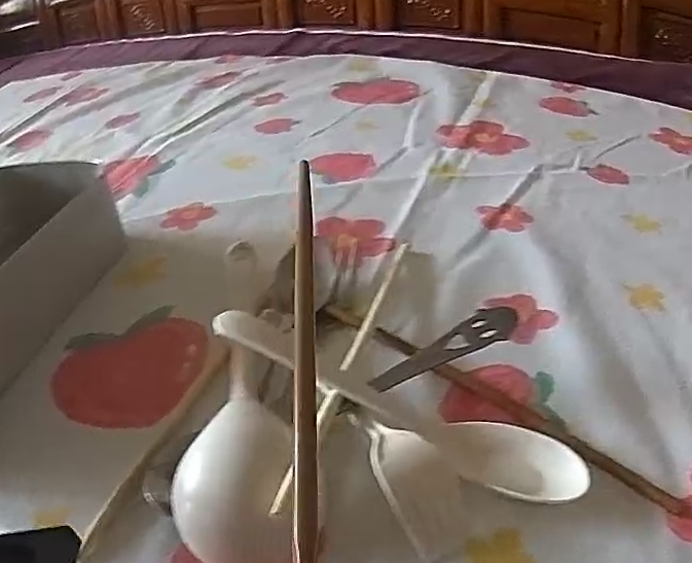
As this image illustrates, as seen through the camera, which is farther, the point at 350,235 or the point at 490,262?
the point at 350,235

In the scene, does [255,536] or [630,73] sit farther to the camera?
[630,73]

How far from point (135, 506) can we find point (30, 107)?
64.7 cm

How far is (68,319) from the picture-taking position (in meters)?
0.327

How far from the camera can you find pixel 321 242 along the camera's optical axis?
36.5 centimetres

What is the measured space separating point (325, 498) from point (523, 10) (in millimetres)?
1170

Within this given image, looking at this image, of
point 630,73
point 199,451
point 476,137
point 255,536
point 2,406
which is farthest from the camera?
point 630,73

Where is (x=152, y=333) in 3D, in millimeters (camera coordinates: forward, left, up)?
(308, 97, -24)

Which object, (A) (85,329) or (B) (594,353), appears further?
(A) (85,329)

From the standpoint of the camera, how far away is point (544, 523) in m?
0.208

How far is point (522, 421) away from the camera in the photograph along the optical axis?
0.811ft

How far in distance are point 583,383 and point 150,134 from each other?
0.429 metres

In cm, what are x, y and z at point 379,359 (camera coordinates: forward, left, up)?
(28.2, -1.5, -3.5)

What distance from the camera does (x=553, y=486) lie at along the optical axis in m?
0.219

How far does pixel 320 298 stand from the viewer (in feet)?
1.054

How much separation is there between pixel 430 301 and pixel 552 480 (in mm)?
118

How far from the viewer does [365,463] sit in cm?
23.5

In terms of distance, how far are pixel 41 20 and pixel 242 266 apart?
1654 mm

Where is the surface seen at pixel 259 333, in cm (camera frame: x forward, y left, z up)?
(25.0, 3.4, -2.1)

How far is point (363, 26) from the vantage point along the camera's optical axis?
50.51 inches

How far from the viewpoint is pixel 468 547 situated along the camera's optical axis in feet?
0.665

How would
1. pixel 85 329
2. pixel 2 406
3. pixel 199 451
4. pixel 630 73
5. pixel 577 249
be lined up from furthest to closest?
pixel 630 73 → pixel 577 249 → pixel 85 329 → pixel 2 406 → pixel 199 451

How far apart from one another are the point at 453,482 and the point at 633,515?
7.3 centimetres
